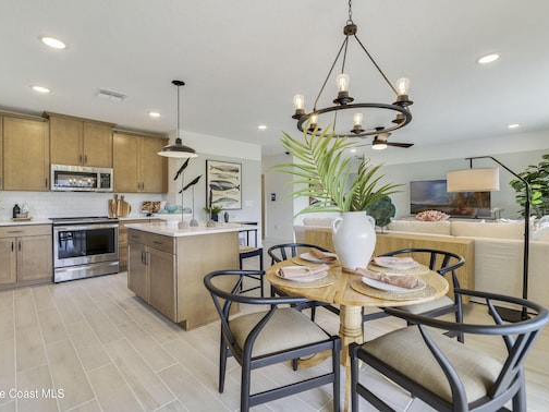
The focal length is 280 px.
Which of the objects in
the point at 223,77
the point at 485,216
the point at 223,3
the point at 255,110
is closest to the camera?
the point at 223,3

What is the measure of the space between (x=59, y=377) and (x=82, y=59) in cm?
264

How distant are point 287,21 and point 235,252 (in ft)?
6.69

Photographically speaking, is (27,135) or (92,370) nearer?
(92,370)

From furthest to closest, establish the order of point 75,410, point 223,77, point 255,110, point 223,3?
point 255,110 → point 223,77 → point 223,3 → point 75,410

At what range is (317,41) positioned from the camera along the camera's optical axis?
233 cm

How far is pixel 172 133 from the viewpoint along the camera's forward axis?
5.31 m

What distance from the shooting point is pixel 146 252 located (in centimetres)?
292

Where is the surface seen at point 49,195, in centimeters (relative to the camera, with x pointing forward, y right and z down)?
(455, -356, -16)

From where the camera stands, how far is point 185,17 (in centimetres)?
206

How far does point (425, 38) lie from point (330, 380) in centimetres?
261

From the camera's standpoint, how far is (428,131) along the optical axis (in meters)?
5.39

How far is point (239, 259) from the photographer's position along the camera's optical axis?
9.40 feet

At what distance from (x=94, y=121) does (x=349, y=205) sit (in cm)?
465

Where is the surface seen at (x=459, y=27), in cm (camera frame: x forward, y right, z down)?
(212, 144, -139)

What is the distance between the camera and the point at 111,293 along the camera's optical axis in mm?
3520

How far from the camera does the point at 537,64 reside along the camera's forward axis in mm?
2719

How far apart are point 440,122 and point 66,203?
6454 mm

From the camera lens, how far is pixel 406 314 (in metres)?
1.02

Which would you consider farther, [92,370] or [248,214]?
[248,214]

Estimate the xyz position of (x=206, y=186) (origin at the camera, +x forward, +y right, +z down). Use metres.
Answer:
(5.51, -1.32, -0.37)

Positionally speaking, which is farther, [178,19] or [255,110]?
[255,110]

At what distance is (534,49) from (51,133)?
5.93m
